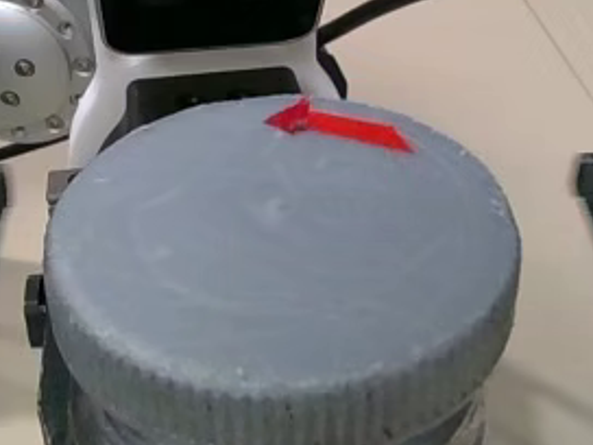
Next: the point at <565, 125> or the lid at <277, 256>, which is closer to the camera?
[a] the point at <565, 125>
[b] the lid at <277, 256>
[b] the lid at <277, 256>
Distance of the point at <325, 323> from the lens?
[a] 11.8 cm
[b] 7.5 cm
[b] 7.5 cm
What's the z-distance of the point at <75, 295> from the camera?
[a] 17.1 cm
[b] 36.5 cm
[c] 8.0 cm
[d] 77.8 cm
[c] 8.0 cm
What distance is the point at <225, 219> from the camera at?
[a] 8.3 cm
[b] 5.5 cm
[a] 8.3 cm
